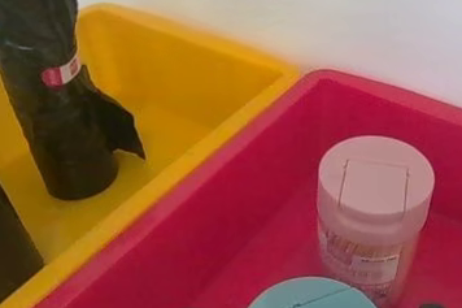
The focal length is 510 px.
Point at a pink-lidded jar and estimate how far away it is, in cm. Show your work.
Position in the image: (375, 185)
Edges: (318, 202), (418, 234)
Size in the image = sqrt((418 - 318)**2 + (234 - 202)**2) = 105 px
True size ~ 4.5 cm
Distance = focal length * true size / size in the image = 510 * 4.5 / 105 = 21.9 cm
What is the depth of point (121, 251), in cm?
20.6
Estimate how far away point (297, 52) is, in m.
0.320
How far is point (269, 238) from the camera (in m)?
0.294
